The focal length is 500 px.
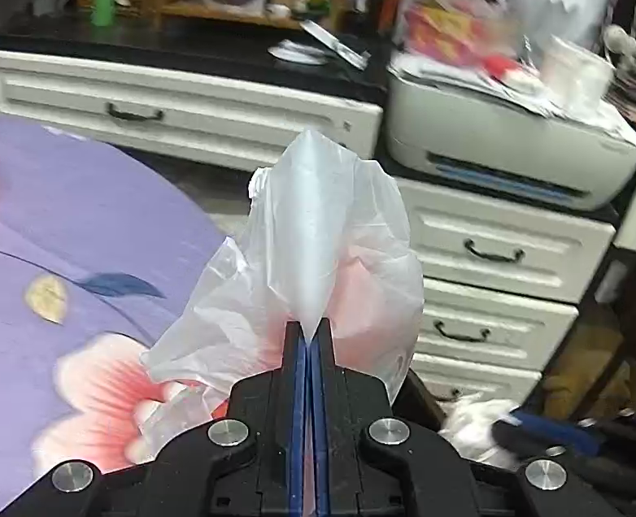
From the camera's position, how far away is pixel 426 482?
6.9 centimetres

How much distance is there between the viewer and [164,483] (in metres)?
0.07

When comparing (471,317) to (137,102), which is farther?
(471,317)

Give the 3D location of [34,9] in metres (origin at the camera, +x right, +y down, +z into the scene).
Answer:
(-0.801, -0.681, 1.109)

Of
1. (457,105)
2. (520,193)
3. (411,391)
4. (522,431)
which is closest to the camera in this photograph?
(522,431)

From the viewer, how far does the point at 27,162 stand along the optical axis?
0.43 m

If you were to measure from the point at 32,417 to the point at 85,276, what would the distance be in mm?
122

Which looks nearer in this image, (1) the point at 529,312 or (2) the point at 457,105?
(2) the point at 457,105

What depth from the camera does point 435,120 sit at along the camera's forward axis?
67.5 cm

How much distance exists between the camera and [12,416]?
22.3cm

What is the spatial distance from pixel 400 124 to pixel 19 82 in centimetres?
69.0

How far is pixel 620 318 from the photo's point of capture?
1.13m

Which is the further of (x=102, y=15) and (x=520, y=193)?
(x=102, y=15)

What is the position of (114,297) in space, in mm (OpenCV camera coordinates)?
(-136, 28, 316)

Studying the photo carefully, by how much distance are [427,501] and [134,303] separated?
28.5 cm

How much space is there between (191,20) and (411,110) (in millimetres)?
532

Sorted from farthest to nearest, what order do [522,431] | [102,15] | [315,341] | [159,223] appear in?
1. [102,15]
2. [159,223]
3. [522,431]
4. [315,341]

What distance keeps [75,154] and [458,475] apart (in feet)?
1.62

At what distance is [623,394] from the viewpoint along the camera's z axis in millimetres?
975

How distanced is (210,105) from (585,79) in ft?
1.87

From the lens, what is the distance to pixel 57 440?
22.1 cm

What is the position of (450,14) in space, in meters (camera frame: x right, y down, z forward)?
(0.206, -0.368, 0.678)

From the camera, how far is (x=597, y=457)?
0.677ft
